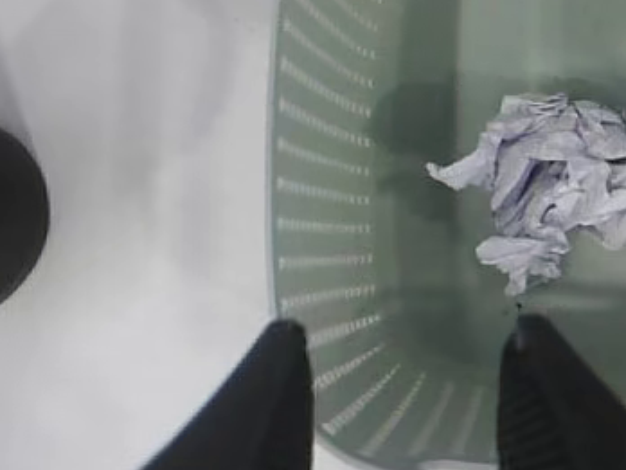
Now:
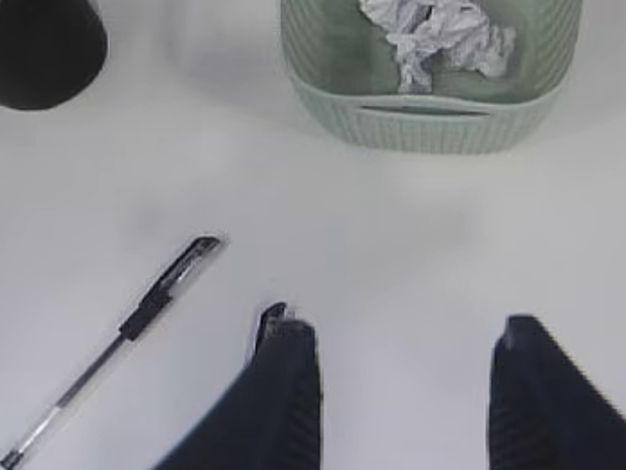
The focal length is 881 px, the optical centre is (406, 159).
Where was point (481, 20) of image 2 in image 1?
out of view
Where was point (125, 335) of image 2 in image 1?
out of view
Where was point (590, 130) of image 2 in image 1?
out of view
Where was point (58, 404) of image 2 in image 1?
out of view
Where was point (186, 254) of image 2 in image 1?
out of view
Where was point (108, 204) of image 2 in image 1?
out of view
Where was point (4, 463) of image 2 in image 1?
out of view
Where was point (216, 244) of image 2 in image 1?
out of view
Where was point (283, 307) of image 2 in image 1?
out of view
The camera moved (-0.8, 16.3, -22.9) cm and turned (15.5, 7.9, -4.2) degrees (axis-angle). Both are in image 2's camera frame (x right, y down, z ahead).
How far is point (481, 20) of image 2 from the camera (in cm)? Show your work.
In image 1: out of view, so can't triangulate
Depth by eye ≈ 49.0 cm
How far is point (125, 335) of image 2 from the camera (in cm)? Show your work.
In image 1: out of view, so can't triangulate
Depth by eye ≈ 45.8 cm
